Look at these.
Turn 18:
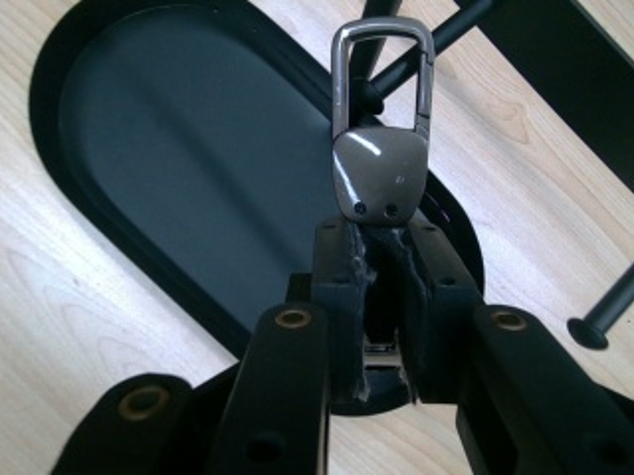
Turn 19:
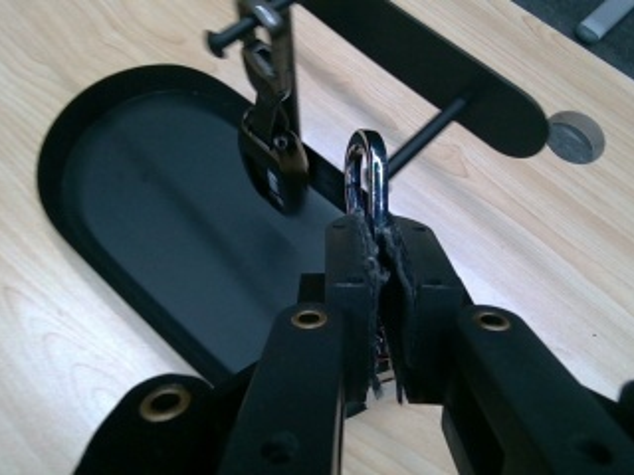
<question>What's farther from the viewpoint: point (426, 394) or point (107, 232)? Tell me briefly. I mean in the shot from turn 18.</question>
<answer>Farther: point (107, 232)</answer>
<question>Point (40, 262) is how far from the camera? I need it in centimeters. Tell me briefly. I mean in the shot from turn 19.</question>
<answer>30.5 centimeters or so.</answer>
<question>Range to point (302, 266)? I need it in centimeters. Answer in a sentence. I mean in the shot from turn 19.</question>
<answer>Its depth is about 30.0 centimeters.</answer>
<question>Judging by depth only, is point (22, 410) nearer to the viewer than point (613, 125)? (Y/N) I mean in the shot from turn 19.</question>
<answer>Y</answer>
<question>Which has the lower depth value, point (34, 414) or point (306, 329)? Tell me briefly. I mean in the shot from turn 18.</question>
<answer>Point (306, 329), by the look of it.</answer>
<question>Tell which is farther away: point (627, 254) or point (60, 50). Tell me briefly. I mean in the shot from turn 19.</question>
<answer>Looks like point (60, 50).</answer>
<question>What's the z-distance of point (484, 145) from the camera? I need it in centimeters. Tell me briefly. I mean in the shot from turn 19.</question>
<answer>Roughly 33.3 centimeters from the viewpoint.</answer>
